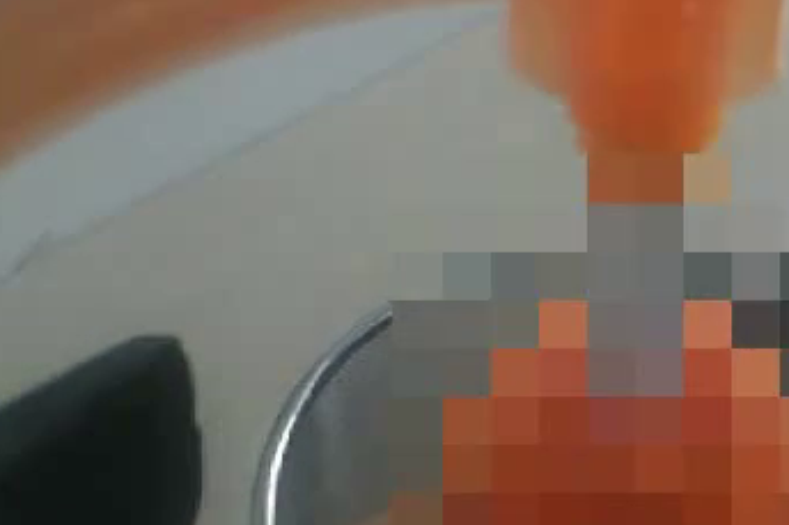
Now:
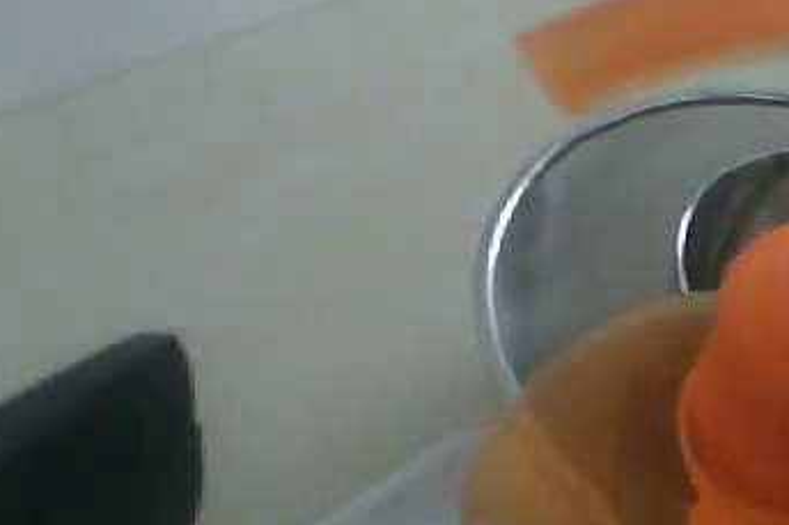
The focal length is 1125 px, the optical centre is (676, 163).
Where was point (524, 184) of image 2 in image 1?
[291, 420]
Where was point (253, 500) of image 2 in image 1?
out of view
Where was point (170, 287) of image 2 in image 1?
out of view
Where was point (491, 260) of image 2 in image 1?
[269, 517]
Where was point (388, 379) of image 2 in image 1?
out of view
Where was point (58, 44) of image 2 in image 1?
out of view
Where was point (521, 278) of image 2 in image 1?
out of view
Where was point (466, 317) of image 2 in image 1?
out of view
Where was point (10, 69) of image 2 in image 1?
out of view
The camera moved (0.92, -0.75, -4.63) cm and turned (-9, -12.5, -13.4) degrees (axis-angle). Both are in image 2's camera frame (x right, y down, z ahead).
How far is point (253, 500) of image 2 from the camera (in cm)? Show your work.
In image 1: out of view, so can't triangulate
Depth ≈ 39.2 cm
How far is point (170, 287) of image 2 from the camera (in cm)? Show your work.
In image 1: out of view, so can't triangulate
Depth ≈ 46.4 cm
